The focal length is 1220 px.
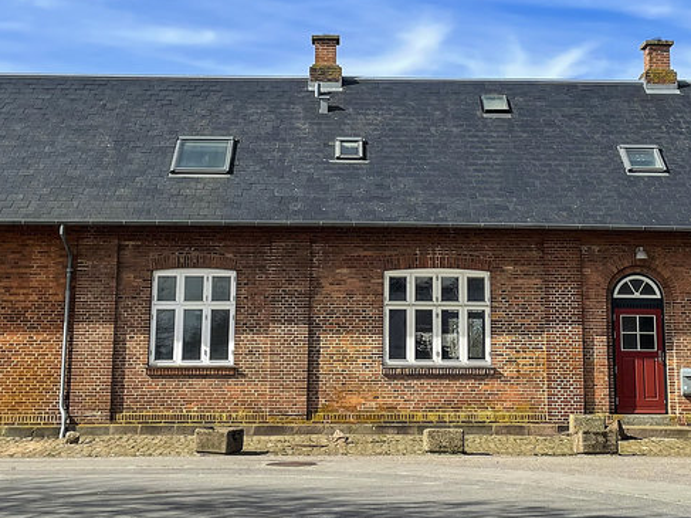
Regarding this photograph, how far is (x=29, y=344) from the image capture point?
75.4 ft

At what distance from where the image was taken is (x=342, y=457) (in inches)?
782

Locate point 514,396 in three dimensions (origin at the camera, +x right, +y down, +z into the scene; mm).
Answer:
(3163, 2546, 23045)

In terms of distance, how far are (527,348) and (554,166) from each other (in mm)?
3891

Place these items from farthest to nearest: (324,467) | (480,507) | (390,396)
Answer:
(390,396), (324,467), (480,507)

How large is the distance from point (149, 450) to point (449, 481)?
21.2 feet

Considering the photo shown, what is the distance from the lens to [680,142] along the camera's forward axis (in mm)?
25468

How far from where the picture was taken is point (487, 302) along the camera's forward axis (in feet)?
76.2

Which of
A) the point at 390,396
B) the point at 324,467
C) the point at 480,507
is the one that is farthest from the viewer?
the point at 390,396

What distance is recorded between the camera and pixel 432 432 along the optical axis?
2071 centimetres

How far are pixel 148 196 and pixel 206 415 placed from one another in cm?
424

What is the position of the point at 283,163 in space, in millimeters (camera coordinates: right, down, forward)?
(-1246, -1915, 24453)

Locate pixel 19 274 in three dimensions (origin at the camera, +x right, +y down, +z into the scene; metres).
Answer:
(-6.07, 0.26, 23.12)

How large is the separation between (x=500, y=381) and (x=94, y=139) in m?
9.58

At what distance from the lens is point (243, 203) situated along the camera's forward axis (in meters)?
23.2

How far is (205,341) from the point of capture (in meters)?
23.2

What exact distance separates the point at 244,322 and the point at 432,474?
6.86 metres

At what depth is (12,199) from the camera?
2321 cm

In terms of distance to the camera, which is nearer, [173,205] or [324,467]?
[324,467]

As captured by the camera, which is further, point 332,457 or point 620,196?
point 620,196

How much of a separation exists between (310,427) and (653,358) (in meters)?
6.65

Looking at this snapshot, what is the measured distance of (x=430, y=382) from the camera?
909 inches

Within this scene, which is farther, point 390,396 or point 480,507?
point 390,396
